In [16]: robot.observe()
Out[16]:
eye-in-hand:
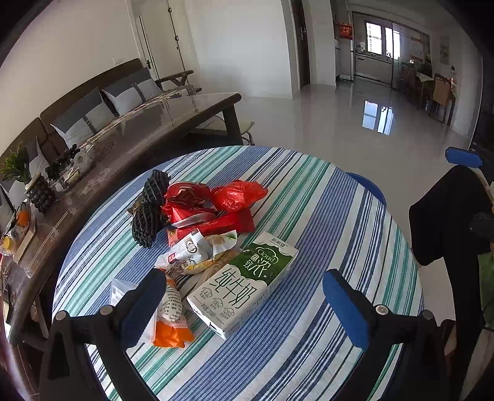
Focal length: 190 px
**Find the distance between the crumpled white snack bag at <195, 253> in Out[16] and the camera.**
Looks like 198 millimetres.

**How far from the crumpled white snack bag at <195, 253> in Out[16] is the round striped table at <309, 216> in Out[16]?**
I get 168 millimetres.

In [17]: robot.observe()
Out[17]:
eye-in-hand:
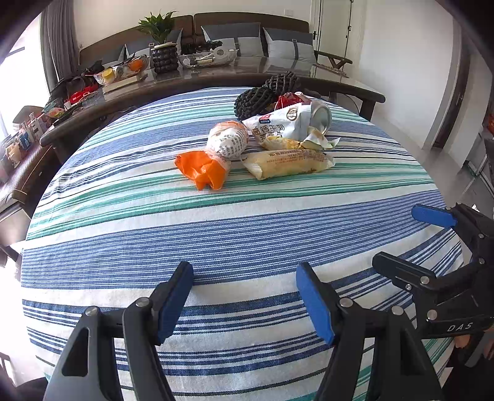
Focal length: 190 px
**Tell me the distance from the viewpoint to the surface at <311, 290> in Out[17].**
88 millimetres, roughly.

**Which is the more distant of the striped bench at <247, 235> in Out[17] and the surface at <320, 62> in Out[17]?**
The surface at <320, 62> in Out[17] is deeper.

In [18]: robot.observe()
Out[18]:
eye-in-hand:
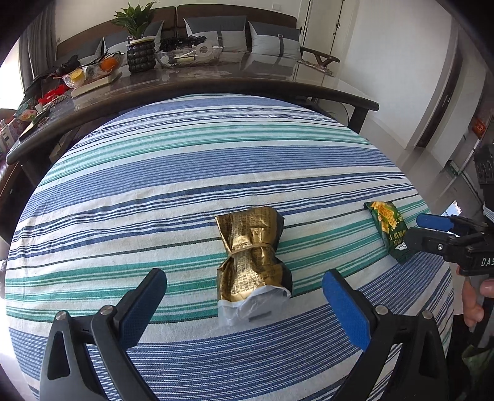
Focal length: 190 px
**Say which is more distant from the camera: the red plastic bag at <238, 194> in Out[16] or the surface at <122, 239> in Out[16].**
The farther one is the surface at <122, 239> in Out[16].

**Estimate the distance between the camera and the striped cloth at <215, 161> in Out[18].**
It's about 212 millimetres away.

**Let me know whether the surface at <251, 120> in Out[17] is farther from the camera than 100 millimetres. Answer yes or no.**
yes

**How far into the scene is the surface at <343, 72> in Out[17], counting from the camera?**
Estimated at 1255 millimetres.

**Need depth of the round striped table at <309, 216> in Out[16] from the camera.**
266 millimetres, roughly.

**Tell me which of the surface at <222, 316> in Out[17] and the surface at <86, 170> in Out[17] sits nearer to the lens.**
It looks like the surface at <222, 316> in Out[17] is nearer.

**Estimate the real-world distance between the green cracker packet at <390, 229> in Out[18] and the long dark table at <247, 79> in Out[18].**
It's about 418 millimetres.

